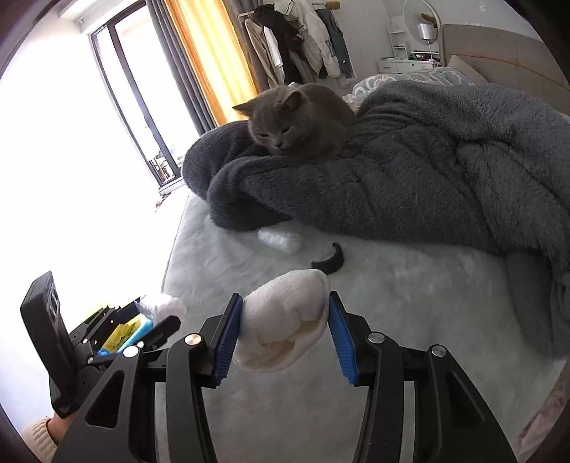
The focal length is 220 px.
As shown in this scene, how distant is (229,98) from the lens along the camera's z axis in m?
1.527

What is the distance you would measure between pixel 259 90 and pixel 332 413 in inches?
75.52

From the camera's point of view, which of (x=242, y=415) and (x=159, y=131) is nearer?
(x=242, y=415)

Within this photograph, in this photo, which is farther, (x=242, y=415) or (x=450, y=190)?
(x=450, y=190)

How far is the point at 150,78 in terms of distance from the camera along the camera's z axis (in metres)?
1.426

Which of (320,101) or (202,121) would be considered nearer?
(320,101)

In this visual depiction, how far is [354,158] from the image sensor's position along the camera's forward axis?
31.2cm

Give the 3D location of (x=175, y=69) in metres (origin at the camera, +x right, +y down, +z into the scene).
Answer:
(-0.906, -1.410, 1.227)

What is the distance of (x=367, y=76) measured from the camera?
168.9 centimetres

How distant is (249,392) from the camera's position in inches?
6.86

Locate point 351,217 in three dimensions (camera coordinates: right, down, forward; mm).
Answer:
(88, -29, 280)

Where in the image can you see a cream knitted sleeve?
(36, 436)

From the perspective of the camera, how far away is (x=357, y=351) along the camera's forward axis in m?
0.070

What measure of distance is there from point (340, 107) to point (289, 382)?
1.502 feet

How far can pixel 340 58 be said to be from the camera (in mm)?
1345

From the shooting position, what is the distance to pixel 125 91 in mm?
1398

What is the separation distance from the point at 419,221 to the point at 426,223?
0.035ft

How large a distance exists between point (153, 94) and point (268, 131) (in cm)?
221.9
